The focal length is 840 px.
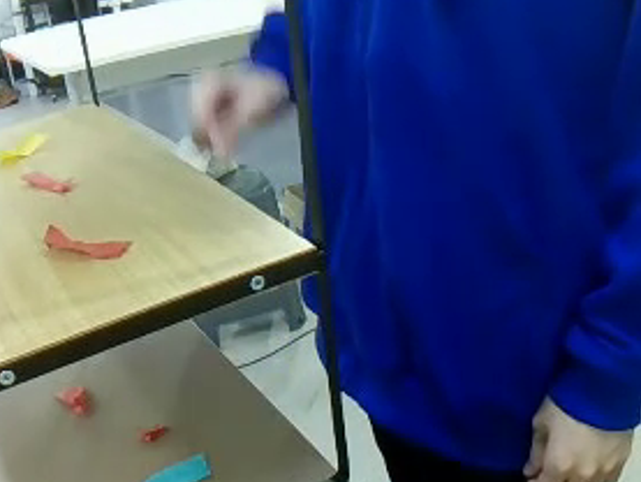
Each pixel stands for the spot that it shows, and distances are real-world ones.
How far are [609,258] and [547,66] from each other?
132mm

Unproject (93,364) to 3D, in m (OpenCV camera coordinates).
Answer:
(-0.181, 0.096, 0.644)

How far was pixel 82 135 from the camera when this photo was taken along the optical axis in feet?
2.100

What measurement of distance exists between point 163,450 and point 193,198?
174 mm

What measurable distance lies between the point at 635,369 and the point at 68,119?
49.5 cm

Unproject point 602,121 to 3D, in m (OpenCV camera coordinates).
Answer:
(0.180, -0.080, 0.515)

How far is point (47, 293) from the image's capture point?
409mm

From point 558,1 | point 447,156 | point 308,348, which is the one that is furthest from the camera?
point 308,348

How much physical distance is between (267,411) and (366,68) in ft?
0.843

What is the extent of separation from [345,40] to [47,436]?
0.373 metres

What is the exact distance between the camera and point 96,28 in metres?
2.163

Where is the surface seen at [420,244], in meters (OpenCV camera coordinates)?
(0.072, 0.002, 0.606)

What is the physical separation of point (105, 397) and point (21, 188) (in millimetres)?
168

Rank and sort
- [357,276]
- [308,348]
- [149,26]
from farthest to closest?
[308,348], [149,26], [357,276]

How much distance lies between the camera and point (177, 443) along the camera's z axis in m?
0.547

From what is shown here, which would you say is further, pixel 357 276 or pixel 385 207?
pixel 357 276

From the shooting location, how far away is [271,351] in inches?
90.32

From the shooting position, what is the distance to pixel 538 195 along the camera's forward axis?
54.6 centimetres

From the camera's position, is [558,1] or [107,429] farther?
[107,429]

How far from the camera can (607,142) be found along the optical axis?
52.1 centimetres

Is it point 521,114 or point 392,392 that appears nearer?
point 521,114

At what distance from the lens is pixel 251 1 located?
225.5cm

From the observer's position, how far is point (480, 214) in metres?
0.570
